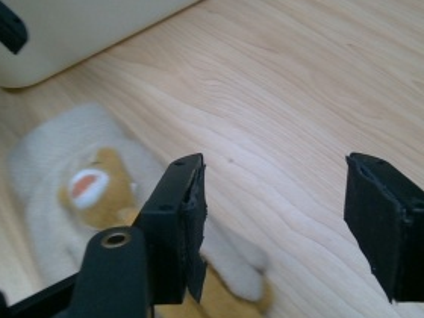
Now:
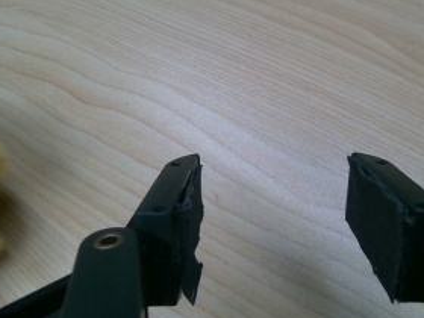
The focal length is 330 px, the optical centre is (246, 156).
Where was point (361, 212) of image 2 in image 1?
on the gripper
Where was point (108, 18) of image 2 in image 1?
[306, 149]
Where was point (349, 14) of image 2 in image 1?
out of view
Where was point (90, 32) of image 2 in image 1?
[291, 159]
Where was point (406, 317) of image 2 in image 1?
out of view
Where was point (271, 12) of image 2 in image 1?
out of view
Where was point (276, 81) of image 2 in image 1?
out of view
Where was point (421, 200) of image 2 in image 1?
on the gripper
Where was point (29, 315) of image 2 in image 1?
on the gripper
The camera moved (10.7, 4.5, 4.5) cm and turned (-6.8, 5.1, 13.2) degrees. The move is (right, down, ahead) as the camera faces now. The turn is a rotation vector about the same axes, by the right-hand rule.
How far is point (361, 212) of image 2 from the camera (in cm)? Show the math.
Same point in image 1: it moves with the camera, so can't triangulate
Depth: about 9.3 cm
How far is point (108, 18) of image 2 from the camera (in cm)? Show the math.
Same point in image 1: (306, 149)
Lens distortion: small
Corrected for the turn = (306, 149) rotated by (6.8, -5.1, -13.2) degrees = (269, 100)
Shift in x = 269 - 108 = 161 px
Pixels from centre = 269 - 246 = 23 px
Depth = (focal length * move right - pixels from centre * move ahead) / shift = (330 * 10.7 - 23 * 4.5) / 161 = (3531 - 103.5) / 161 = 3427.5 / 161 = 21.3 cm
